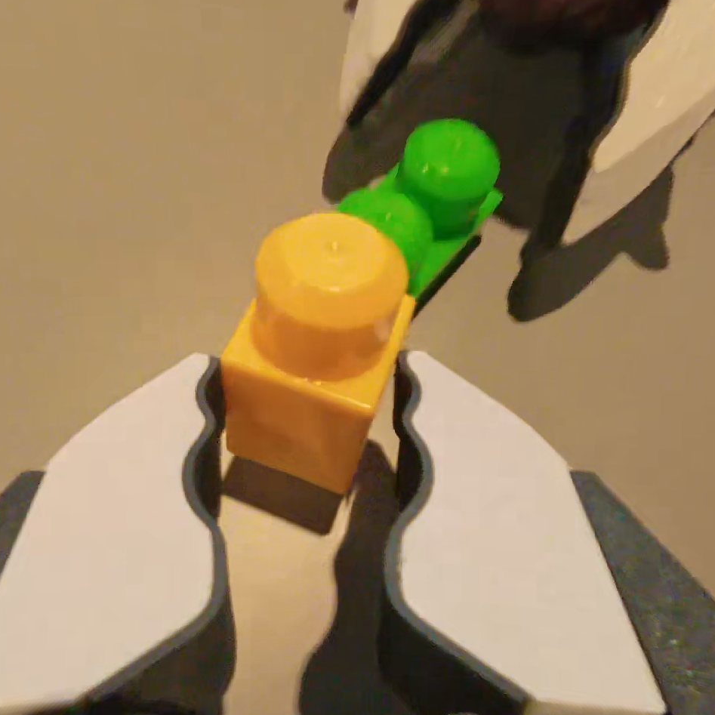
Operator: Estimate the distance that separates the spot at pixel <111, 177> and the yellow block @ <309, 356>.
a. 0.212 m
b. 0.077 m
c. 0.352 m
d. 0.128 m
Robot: d
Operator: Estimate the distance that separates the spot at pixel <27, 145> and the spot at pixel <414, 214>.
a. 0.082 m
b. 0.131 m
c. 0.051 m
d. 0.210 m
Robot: b
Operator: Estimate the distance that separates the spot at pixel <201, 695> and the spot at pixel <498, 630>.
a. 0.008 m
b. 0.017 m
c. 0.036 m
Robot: c
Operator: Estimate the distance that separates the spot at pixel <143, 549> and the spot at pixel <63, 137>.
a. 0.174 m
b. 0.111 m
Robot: a
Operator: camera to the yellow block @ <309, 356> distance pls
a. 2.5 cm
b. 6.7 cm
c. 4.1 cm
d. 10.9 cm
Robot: d
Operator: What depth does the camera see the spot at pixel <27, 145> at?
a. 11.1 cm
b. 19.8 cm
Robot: b
